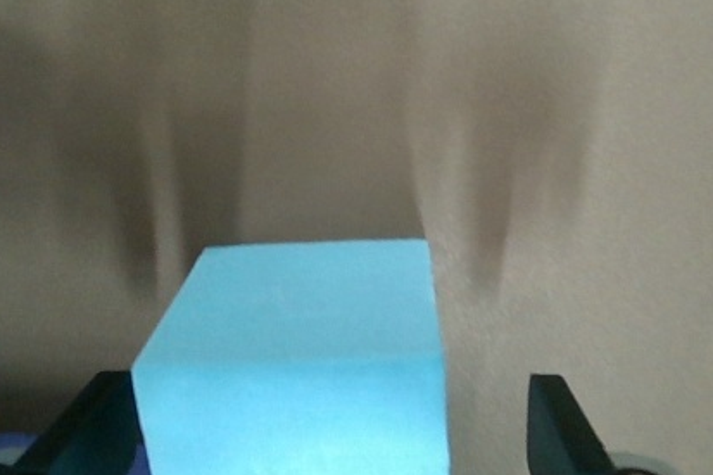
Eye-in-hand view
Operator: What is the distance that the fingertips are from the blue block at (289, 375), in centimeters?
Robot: 5.0 centimeters
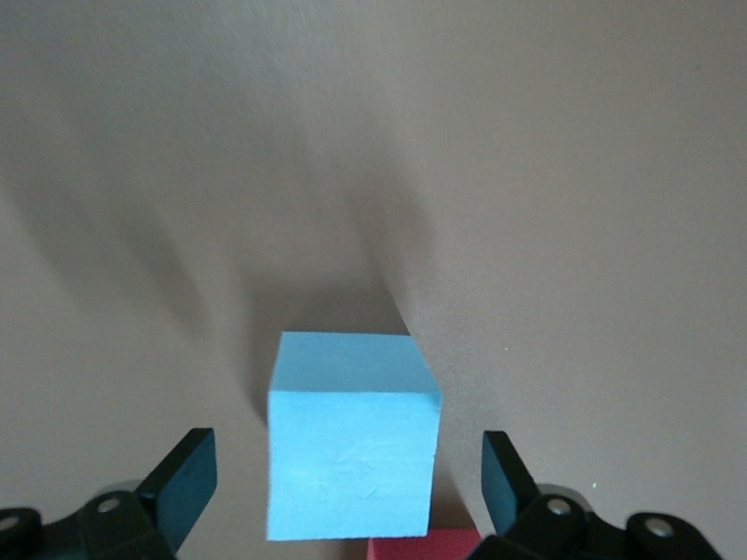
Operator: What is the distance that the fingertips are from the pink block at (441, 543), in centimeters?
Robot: 11.2 centimeters
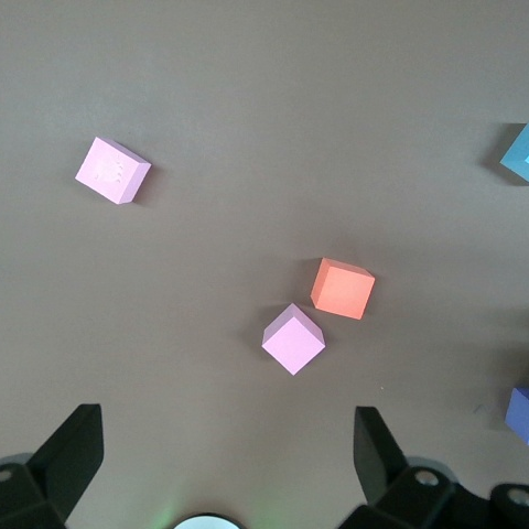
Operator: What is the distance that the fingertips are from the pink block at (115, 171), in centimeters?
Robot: 44.3 centimeters
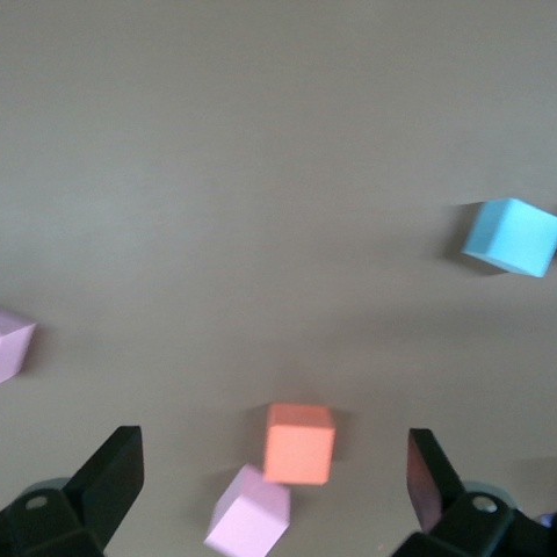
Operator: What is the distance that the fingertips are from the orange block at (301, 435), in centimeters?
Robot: 29.6 centimeters
